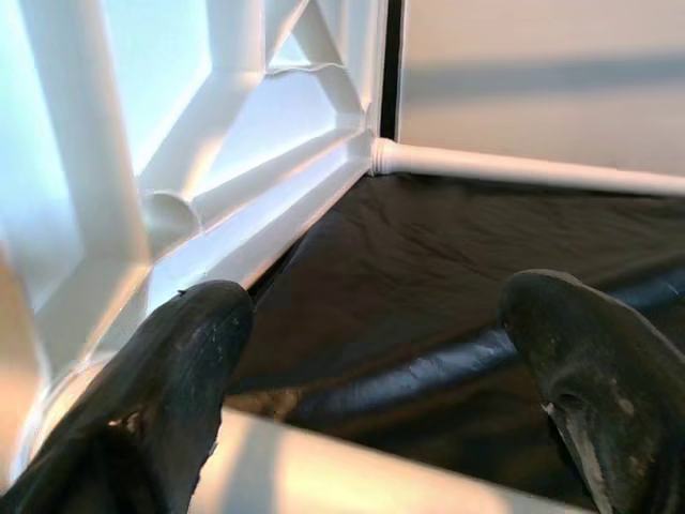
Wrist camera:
Q1. Find the depth of pixel (248, 266). Measure in inches.
A1. ~12.4 inches.

Q2. Ranking pixel (291, 205) and pixel (336, 305) by distance from the camera, which comes out farther?
A2. Pixel (291, 205).

Q3. Of pixel (94, 388) and pixel (225, 372), which is a longer way from the camera?
A3. Pixel (225, 372).

